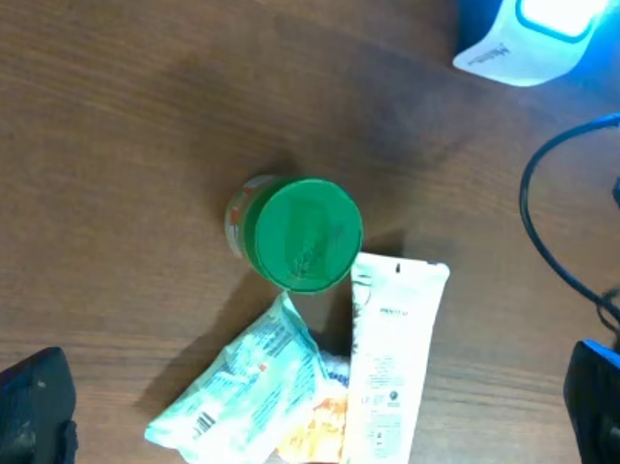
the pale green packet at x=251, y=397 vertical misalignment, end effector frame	down 19.4 centimetres
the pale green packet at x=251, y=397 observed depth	33.2 centimetres
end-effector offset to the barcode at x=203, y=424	left 7.8 centimetres / down 20.8 centimetres / forward 15.7 centimetres
